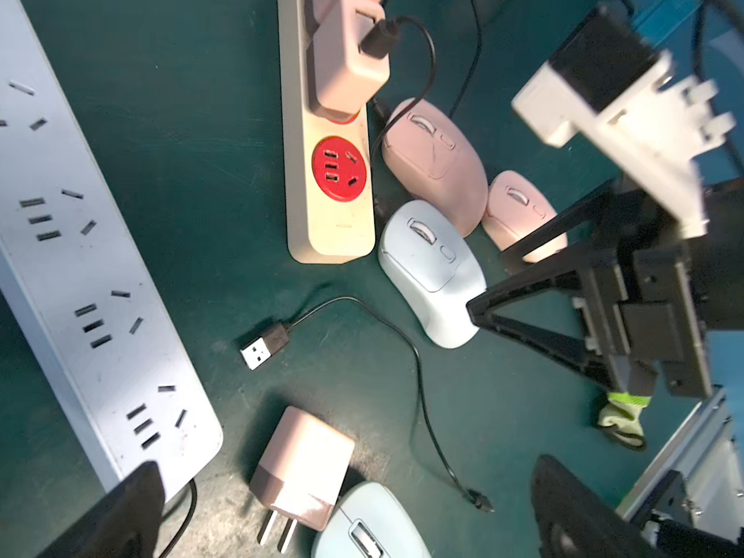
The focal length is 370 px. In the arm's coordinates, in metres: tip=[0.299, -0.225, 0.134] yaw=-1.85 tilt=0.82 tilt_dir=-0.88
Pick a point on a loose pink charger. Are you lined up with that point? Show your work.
Loose pink charger: at (305, 463)
Spot straight below the gripper: (228, 392)
Offset right in the picture ≈ 0.033 m
Offset up in the picture ≈ -0.031 m
Picture right, in the arm's axes = (cos(yaw), sin(yaw)) = (cos(-1.85), sin(-1.85)) = (-0.276, -0.961)
Picture up, in the arm's axes = (-sin(yaw), cos(yaw)) = (0.961, -0.276)
Move = offset right × picture right + offset up × picture up = 0.033 × (-0.276, -0.961) + (-0.031) × (0.961, -0.276) = (-0.039, -0.023) m
New position = tip + move = (0.299, -0.225) + (-0.039, -0.023) = (0.260, -0.248) m
Length of the move = √((-0.039)² + (-0.023)²) = 0.045 m
Lined up (within 0.02 m)? 0.045 ≥ 0.02, so no
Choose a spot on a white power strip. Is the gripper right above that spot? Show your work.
White power strip: at (21, 214)
Spot straight below the gripper: (228, 392)
Offset right in the picture ≈ -0.087 m
Offset up in the picture ≈ 0.071 m
Picture right, in the arm's axes = (cos(yaw), sin(yaw)) = (cos(-1.85), sin(-1.85)) = (-0.276, -0.961)
Picture up, in the arm's axes = (-sin(yaw), cos(yaw)) = (0.961, -0.276)
Move = offset right × picture right + offset up × picture up = -0.087 × (-0.276, -0.961) + 0.071 × (0.961, -0.276) = (0.092, 0.064) m
New position = tip + move = (0.299, -0.225) + (0.092, 0.064) = (0.391, -0.161) m
Length of the move = √(0.092² + 0.064²) = 0.112 m
Lined up (within 0.02 m)? 0.112 ≥ 0.02, so no
